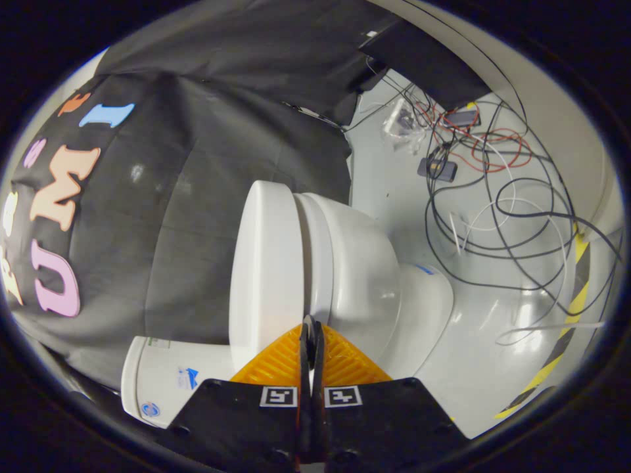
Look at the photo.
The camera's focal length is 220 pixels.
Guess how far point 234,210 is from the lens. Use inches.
Roughly 26.7 inches.
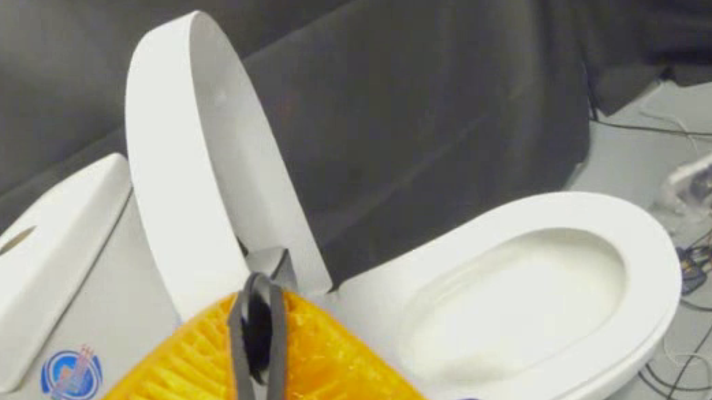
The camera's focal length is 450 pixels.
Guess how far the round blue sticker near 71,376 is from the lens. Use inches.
Roughly 7.7 inches.
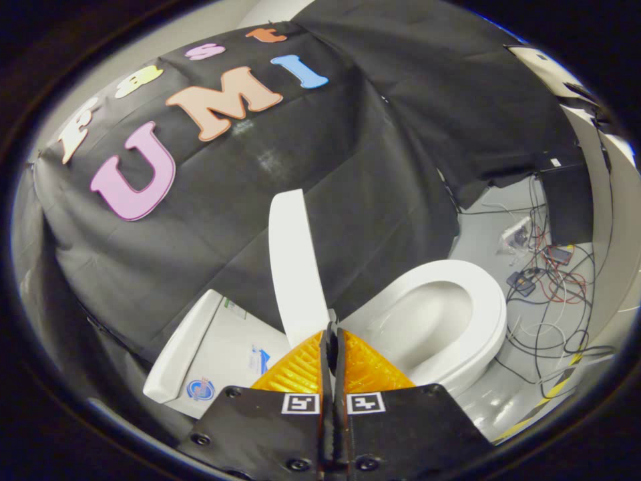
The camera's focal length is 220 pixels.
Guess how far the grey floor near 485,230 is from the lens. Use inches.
Roughly 35.7 inches.
